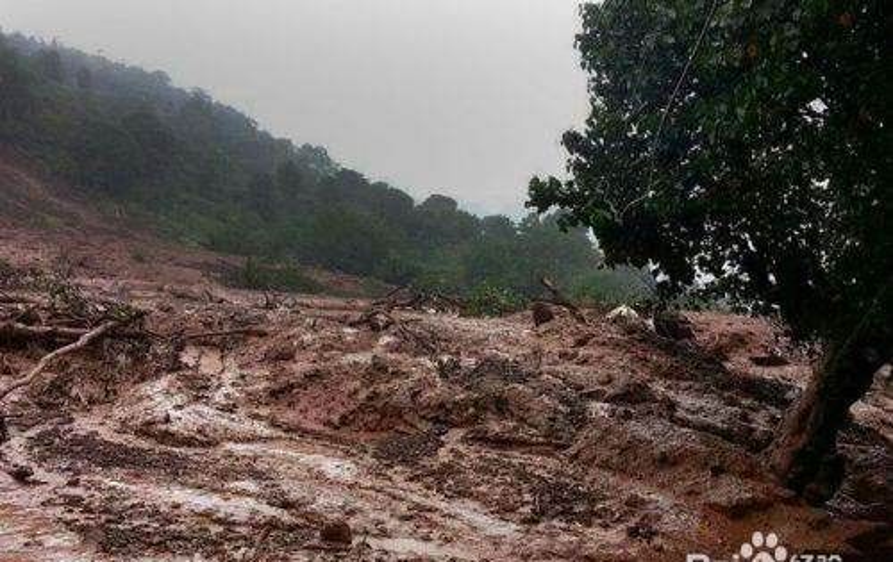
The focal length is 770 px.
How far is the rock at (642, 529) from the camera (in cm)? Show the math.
Opposite edges: (625, 528), (657, 528)
Physical span: about 24.5 cm
Span in the image = 657 - 625 = 32 px
Depth = focal length * physical span / span in the image = 770 * 24.5 / 32 = 589.5 cm
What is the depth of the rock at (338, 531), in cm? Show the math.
Opposite edges: (319, 533), (352, 533)
Physical span: about 21.8 cm
Span in the image = 352 - 319 = 33 px
Depth = focal length * physical span / span in the image = 770 * 21.8 / 33 = 508.7 cm
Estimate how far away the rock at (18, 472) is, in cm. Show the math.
Opposite edges: (3, 468), (34, 473)
Physical span: about 21.8 cm
Span in the image = sqrt((34 - 3)^2 + (473 - 468)^2) = 31 px
Depth = focal length * physical span / span in the image = 770 * 21.8 / 31 = 541.5 cm
